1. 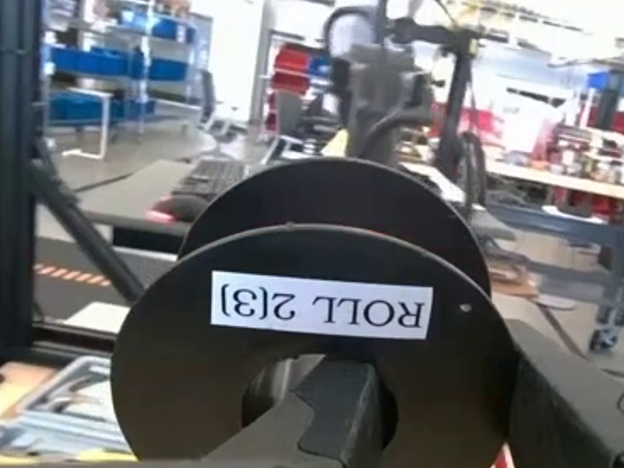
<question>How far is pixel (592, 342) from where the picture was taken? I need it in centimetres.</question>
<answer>296.9</answer>
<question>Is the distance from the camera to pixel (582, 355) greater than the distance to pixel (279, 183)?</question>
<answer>Yes.</answer>
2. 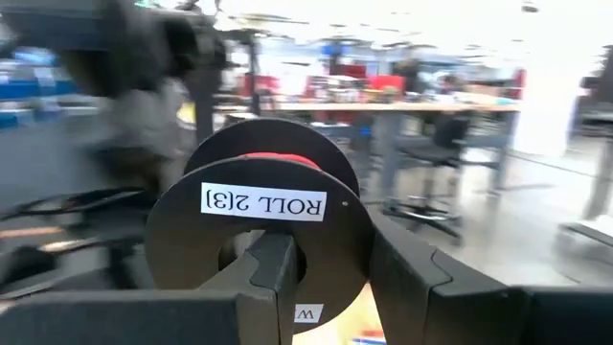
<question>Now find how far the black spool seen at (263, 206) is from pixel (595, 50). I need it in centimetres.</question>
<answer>591.1</answer>
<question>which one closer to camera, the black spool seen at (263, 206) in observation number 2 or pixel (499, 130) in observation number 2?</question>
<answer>black spool seen at (263, 206) in observation number 2</answer>
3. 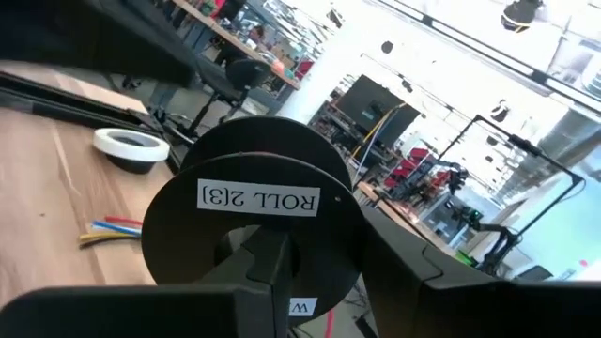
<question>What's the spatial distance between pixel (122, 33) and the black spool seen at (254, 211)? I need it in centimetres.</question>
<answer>8.1</answer>
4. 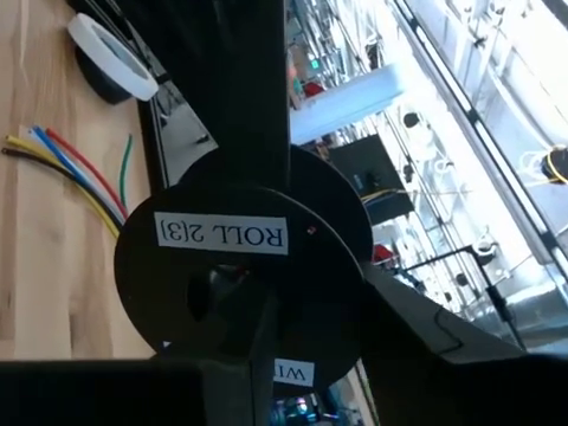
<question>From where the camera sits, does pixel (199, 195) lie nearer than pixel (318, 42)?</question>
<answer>Yes.</answer>
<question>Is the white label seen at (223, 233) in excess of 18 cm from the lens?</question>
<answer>No.</answer>
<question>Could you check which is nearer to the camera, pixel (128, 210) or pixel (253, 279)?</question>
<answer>pixel (253, 279)</answer>
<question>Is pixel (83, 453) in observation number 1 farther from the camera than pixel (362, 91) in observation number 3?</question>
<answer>No.</answer>
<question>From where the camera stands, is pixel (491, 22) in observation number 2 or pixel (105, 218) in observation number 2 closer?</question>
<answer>pixel (105, 218) in observation number 2</answer>
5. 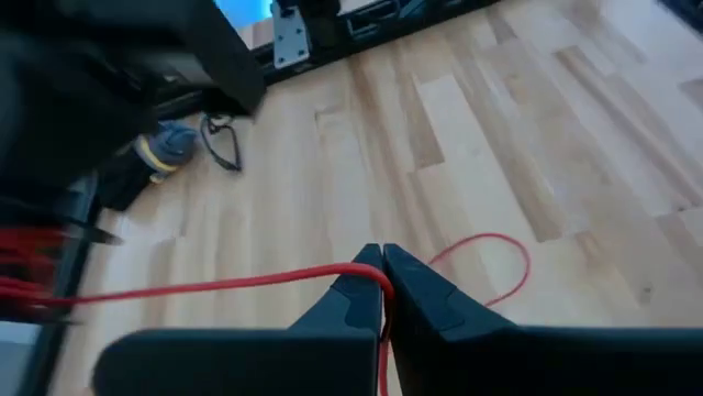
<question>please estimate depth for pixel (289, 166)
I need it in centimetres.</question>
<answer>43.2</answer>
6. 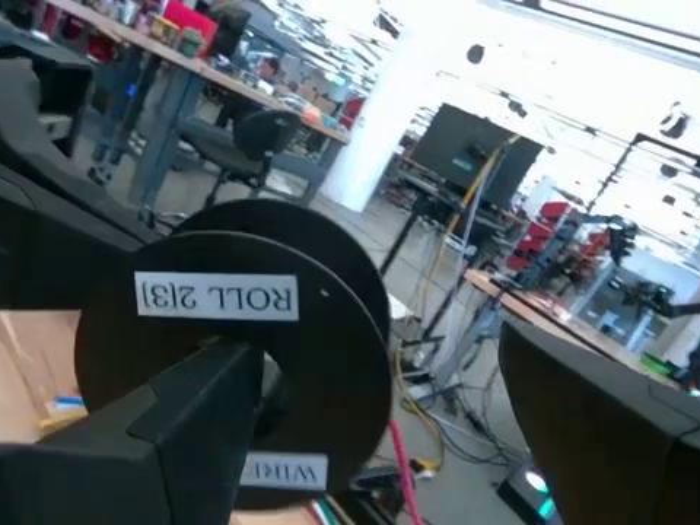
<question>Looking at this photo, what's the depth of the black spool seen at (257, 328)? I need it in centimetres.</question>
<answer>9.3</answer>
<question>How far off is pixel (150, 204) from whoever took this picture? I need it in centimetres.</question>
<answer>267.8</answer>
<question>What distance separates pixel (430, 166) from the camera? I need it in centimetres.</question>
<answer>286.7</answer>
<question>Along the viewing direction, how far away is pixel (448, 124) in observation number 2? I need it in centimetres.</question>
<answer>218.5</answer>
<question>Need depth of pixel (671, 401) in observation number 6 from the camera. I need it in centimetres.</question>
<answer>6.8</answer>
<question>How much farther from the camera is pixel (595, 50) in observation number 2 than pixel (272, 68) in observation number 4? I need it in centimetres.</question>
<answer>407.2</answer>
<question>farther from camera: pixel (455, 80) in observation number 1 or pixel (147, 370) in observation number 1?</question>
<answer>pixel (455, 80) in observation number 1</answer>
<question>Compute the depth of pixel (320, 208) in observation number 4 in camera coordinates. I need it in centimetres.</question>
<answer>11.0</answer>
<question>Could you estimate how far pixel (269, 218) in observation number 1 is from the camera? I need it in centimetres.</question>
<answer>11.6</answer>
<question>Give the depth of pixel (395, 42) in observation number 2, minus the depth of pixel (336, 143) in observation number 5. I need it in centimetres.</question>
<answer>410.9</answer>
